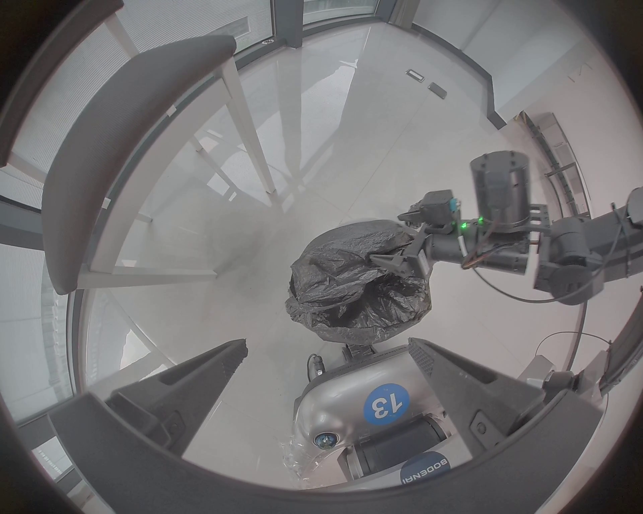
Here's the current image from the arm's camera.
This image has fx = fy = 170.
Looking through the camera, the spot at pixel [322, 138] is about 561 mm away.
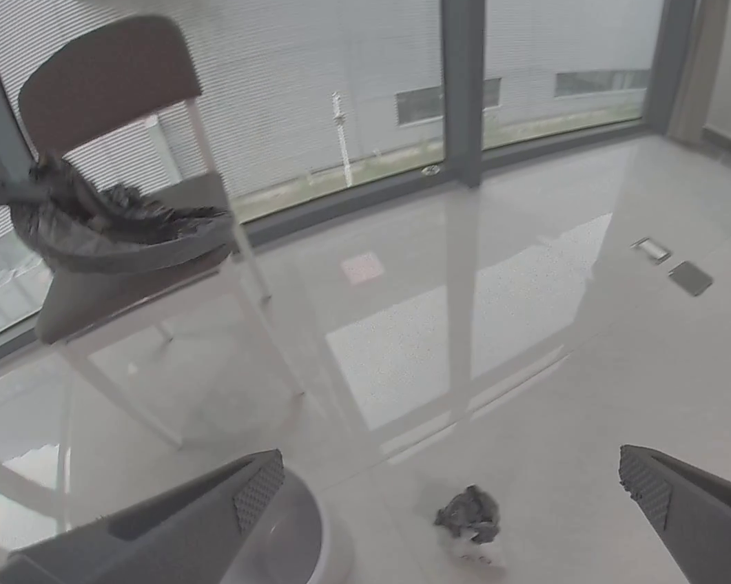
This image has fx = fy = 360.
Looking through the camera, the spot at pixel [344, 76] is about 1099 mm away.
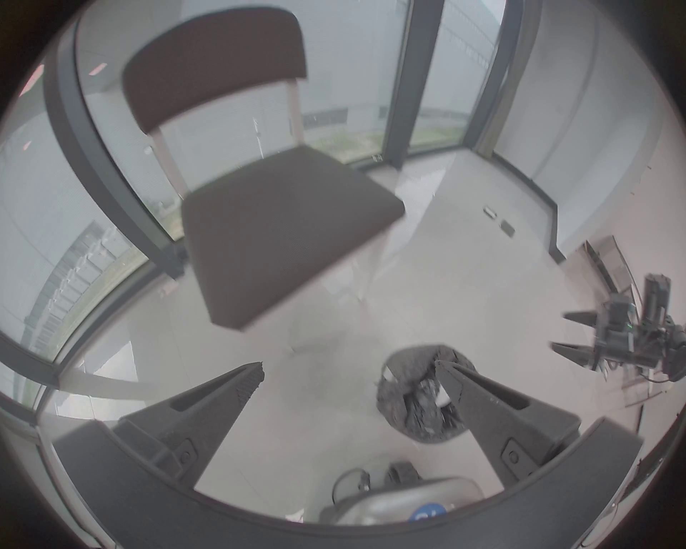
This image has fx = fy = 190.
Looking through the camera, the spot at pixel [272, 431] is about 458 mm away.
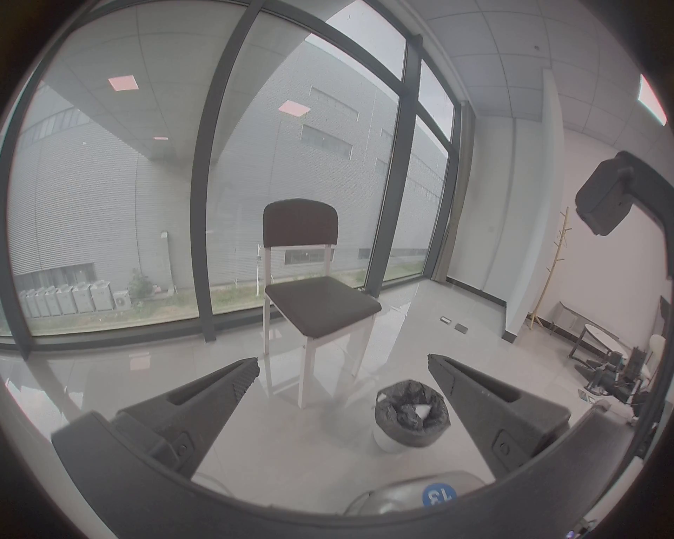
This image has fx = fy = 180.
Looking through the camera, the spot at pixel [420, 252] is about 2515 mm away.
